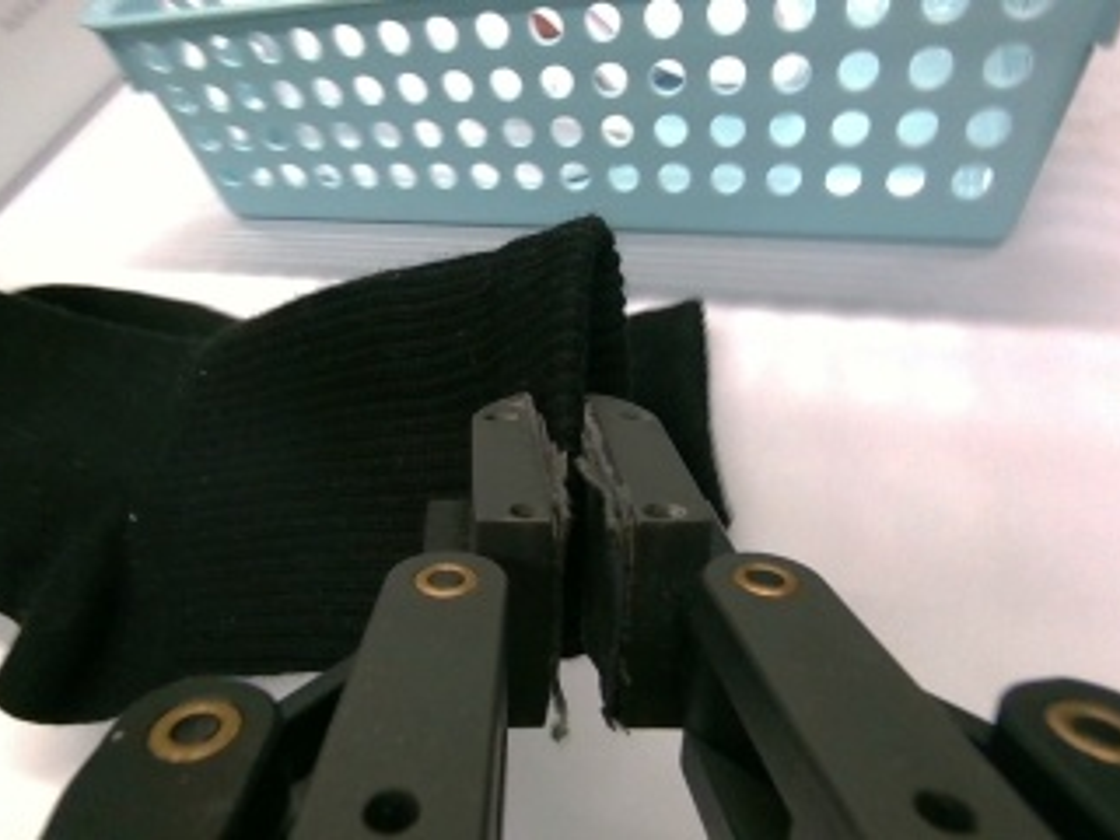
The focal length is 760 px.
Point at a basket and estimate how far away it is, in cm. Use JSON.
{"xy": [792, 117], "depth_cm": 19.1}
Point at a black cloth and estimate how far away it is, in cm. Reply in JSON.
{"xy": [152, 463], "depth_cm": 19.6}
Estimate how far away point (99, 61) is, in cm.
40.7
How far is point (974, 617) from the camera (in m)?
0.15
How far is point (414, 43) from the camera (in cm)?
21.0
